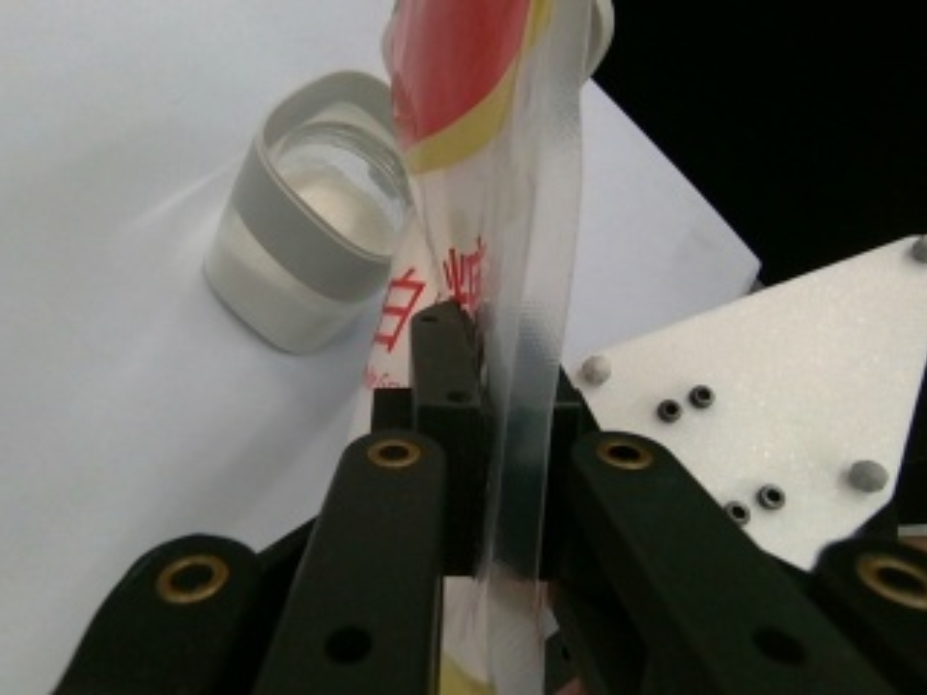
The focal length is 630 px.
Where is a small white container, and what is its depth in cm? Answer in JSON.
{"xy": [314, 230], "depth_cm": 21.6}
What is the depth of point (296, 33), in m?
0.38
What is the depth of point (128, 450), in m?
0.26
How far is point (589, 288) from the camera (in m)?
0.41
